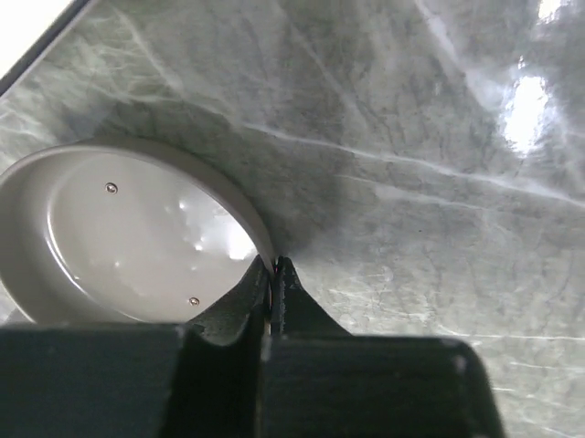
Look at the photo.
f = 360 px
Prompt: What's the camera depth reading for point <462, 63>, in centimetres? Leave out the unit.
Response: 9.2

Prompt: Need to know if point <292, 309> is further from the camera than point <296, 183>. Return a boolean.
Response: False

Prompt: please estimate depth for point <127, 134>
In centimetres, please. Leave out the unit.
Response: 13.3

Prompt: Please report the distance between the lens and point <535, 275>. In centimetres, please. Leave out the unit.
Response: 13.0

